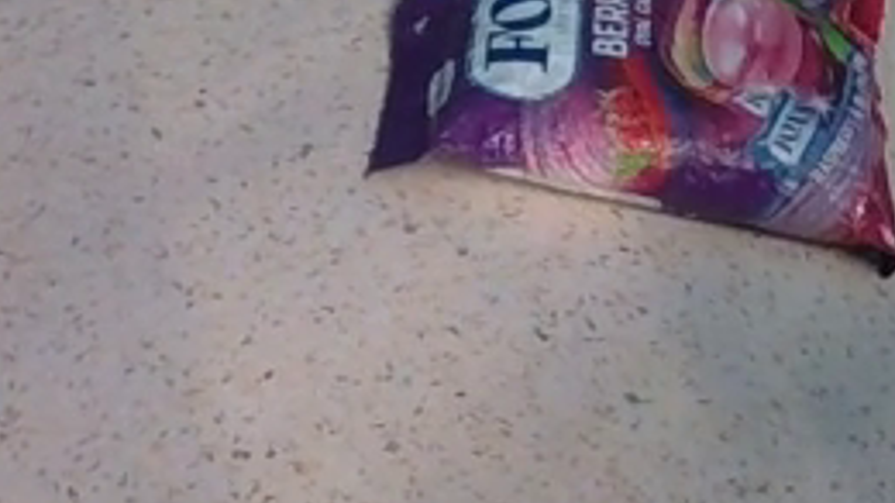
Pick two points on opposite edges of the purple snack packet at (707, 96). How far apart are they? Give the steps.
Physical size ≈ 15.8 cm
Edge pixels: (393, 34), (883, 131)
Size in pixels = √((883 - 393)² + (131 - 34)²) = 500 px
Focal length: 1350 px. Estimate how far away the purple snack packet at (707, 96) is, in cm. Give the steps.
Depth = focal length · physical size / size in pixels = 1350 · 15.8 / 500 = 42.7 cm
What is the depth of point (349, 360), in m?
0.371
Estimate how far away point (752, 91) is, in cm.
41.3
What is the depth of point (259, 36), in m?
0.455
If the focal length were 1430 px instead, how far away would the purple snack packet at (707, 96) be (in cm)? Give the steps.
Depth = focal length · physical size / size in pixels = 1430 · 15.8 / 500 = 45.2 cm
